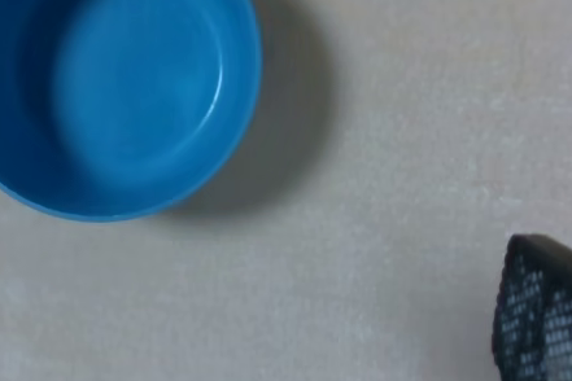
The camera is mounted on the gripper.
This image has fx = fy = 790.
[INFO] measured fingertip distance to the bowl @ (97, 58): 218 mm
